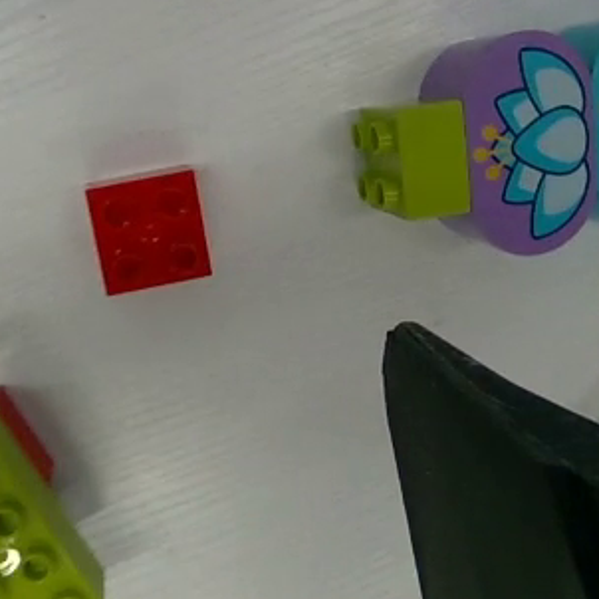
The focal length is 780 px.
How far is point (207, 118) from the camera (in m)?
0.234
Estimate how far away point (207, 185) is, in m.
0.238
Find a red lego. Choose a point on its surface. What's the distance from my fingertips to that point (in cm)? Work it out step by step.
Where the fingertips would meet: pixel (167, 336), depth ≈ 14.9 cm
Red lego: pixel (149, 221), depth ≈ 21.8 cm
Ahead = object depth − fingertip depth = 21.8 − 14.9 = 6.9 cm
Right of the fingertips ≈ -0.8 cm
Down from the fingertips ≈ -2.5 cm
Straight-line distance = √(ahead² + right² + down²) = √(6.9² + (-0.8)² + (-2.5)²) = 7.4 cm
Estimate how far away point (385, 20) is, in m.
0.235
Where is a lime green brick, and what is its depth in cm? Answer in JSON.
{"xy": [2, 544], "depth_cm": 21.1}
